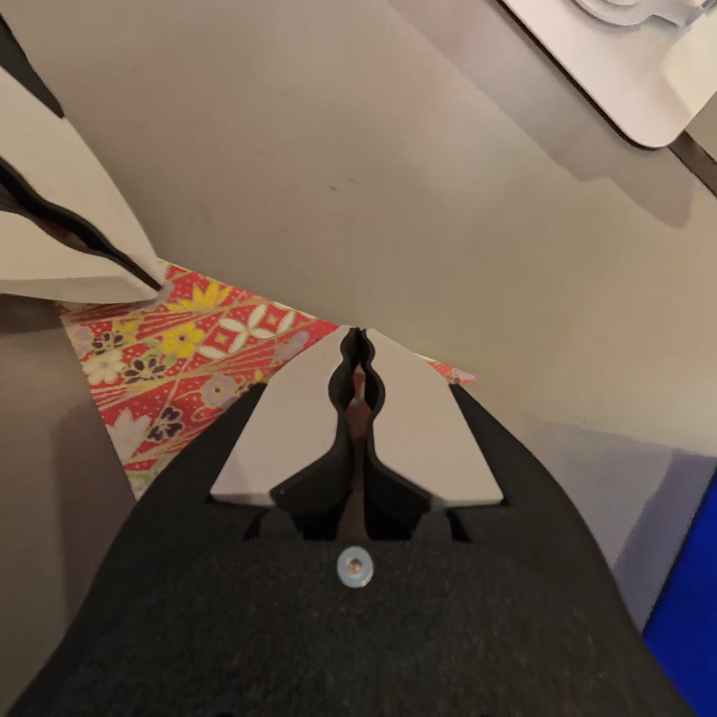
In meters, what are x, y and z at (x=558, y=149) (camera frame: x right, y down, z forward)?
(0.123, -0.129, 0.186)

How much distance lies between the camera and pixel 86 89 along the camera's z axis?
13.7cm

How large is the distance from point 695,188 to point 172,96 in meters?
0.322

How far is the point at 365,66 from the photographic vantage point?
6.61 inches

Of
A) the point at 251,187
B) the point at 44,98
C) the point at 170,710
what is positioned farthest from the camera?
the point at 251,187

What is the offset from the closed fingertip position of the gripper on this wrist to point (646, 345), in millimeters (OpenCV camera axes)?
(171, 3, 35)

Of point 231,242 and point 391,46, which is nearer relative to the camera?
point 231,242

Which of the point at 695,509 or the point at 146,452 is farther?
the point at 695,509

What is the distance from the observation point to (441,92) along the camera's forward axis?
0.576ft

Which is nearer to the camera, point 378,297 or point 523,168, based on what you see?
point 378,297

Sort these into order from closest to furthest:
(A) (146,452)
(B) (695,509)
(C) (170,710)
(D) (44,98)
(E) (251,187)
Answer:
(C) (170,710) → (D) (44,98) → (A) (146,452) → (E) (251,187) → (B) (695,509)

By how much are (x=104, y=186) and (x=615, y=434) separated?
0.255 metres

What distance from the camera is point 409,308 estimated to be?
0.153 metres

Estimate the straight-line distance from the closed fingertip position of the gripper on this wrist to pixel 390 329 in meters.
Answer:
0.018

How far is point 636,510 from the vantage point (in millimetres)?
160

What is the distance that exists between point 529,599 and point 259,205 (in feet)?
0.545

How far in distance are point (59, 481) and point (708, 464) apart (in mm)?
321

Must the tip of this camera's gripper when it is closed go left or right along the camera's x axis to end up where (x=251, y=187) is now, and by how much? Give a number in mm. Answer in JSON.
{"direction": "left", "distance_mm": 51}

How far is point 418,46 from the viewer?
0.579 feet

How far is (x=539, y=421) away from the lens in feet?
0.516

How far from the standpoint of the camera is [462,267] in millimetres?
162

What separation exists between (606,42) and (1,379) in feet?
1.264

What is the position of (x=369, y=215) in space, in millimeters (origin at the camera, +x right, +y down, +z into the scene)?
(6, -74, 156)

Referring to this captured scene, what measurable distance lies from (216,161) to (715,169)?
32.6cm

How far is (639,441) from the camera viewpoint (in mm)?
167

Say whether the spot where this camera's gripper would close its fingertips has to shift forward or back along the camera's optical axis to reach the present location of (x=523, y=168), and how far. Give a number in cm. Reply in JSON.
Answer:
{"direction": "forward", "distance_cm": 3.6}

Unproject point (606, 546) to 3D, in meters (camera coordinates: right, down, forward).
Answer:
(0.126, 0.096, 0.153)
